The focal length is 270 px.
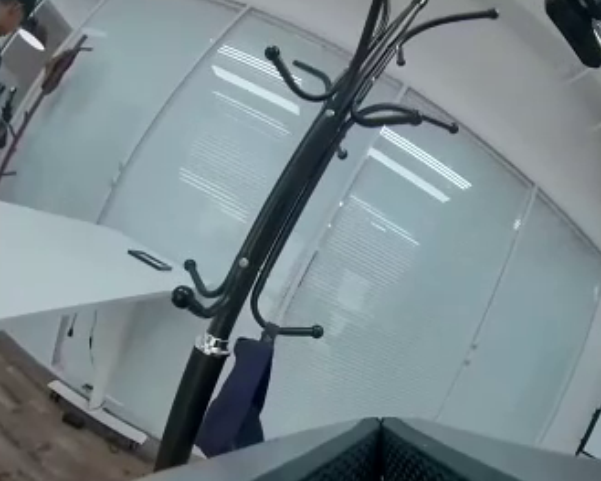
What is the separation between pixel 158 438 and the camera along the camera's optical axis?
47.43 inches

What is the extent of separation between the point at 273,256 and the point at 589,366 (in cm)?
240.5

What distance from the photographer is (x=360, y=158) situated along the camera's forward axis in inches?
55.29

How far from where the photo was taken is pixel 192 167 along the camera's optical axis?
1392 millimetres

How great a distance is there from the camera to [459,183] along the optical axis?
137.8 cm

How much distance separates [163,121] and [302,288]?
3.661 ft

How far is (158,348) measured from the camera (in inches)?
50.01

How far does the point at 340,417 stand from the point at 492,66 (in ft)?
7.833

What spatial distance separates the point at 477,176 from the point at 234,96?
4.615 ft

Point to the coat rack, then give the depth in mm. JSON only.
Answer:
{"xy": [293, 211], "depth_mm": 395}

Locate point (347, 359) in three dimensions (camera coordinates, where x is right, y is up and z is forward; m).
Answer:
(0.217, -0.591, 1.283)

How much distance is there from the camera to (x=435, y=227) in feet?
4.438

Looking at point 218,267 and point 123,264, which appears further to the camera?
point 218,267

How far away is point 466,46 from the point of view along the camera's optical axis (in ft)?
4.773

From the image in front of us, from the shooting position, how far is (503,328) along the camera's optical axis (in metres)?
1.267

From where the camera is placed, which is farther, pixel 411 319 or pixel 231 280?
pixel 411 319

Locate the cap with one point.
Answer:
[236, 392]

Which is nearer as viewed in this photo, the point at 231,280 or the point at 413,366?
the point at 231,280

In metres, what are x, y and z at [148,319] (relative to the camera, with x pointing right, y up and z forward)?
(-0.738, -0.348, 1.283)
